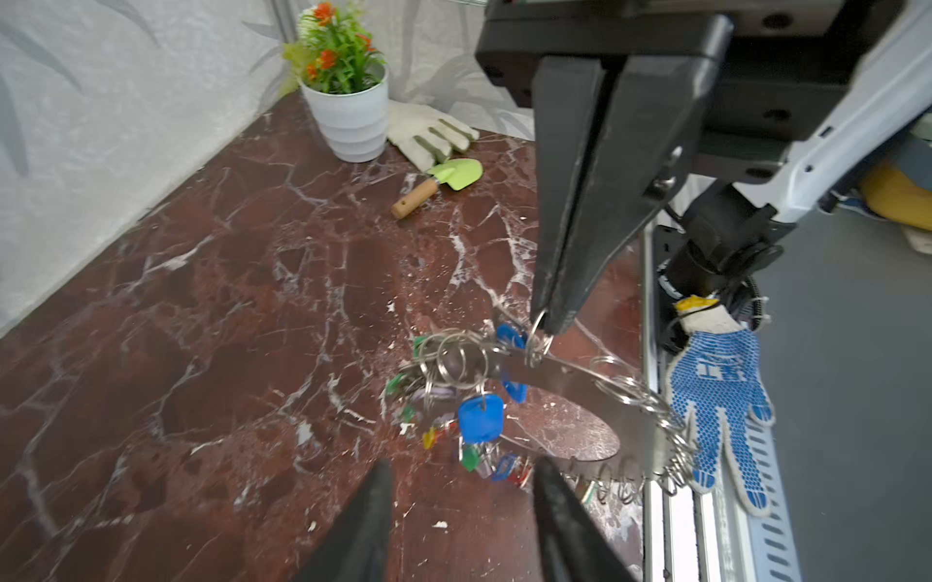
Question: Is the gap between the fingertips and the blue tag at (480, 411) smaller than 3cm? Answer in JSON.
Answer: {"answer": false}

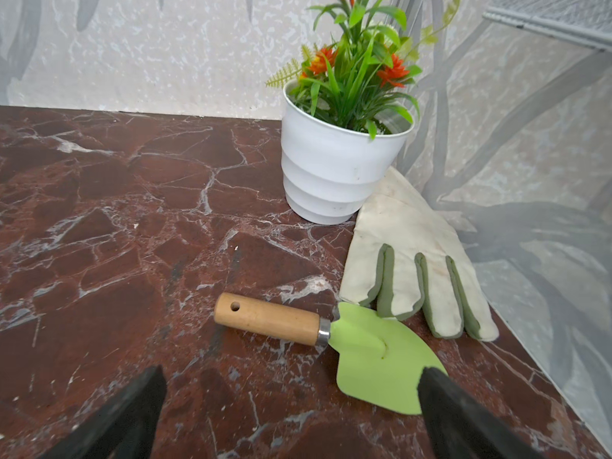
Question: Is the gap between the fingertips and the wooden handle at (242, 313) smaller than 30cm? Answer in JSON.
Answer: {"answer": true}

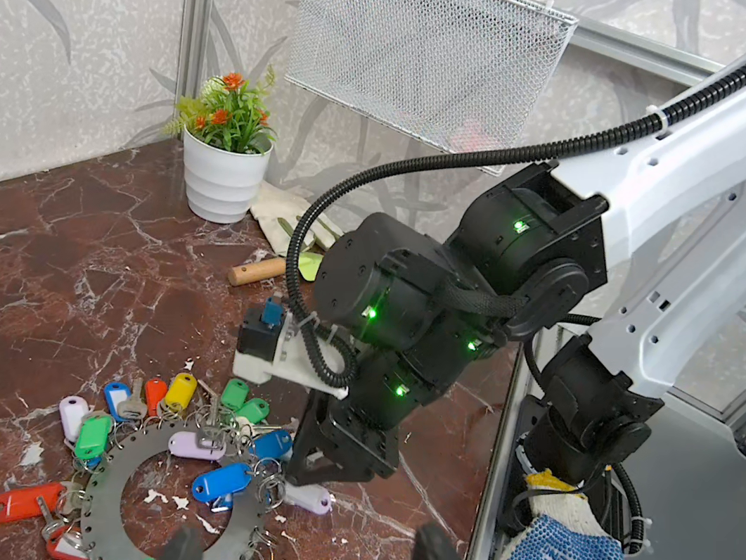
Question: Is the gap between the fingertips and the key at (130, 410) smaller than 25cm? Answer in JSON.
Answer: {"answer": false}

